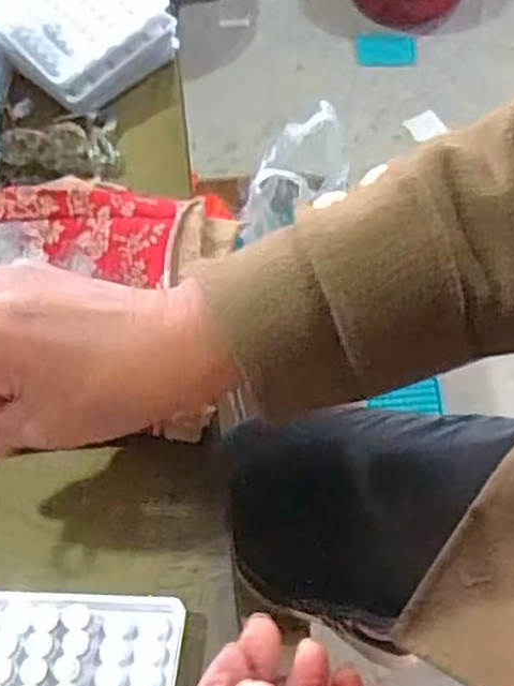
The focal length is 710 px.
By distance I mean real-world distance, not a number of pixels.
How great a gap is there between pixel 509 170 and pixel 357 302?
8.1 cm

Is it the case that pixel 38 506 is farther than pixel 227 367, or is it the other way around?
pixel 38 506

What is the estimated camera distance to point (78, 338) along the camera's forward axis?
0.28 m

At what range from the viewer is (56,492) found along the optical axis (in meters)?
0.37

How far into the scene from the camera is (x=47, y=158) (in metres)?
0.49

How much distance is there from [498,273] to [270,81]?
4.824 feet

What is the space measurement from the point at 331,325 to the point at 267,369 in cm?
3.2

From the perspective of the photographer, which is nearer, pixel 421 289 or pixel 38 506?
pixel 421 289

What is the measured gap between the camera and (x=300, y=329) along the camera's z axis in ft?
0.96

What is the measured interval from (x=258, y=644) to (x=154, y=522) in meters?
0.12

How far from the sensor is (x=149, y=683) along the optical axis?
0.30m

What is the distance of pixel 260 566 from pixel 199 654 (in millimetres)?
180

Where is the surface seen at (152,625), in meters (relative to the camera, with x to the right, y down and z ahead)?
(-0.048, 0.131, 0.316)

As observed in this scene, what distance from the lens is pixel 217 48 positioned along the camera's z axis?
1754 millimetres

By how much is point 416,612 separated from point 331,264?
218 mm

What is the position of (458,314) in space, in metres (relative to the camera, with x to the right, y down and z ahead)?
(0.086, -0.010, 0.300)

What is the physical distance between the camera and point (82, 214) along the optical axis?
1.465 feet

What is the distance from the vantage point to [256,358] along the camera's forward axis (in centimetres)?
29.4

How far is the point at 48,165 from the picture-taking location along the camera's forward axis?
1.614ft

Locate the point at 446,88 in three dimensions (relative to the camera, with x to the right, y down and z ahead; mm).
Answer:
(408, -521, 1595)
